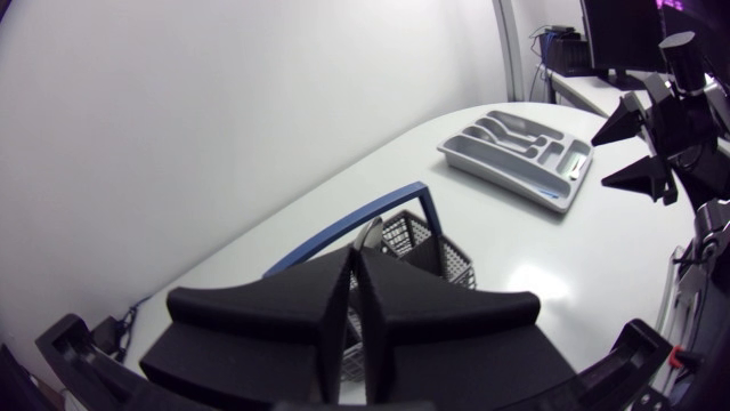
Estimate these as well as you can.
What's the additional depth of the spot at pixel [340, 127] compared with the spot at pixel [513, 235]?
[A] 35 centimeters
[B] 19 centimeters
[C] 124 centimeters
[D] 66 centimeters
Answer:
A
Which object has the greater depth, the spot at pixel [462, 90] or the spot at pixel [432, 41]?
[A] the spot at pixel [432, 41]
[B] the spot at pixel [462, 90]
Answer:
B
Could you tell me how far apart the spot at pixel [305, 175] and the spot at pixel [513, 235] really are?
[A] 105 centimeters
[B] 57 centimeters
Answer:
B
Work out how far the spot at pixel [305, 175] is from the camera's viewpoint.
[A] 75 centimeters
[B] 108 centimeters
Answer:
A
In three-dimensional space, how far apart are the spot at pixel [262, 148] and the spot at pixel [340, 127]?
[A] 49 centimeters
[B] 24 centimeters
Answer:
B
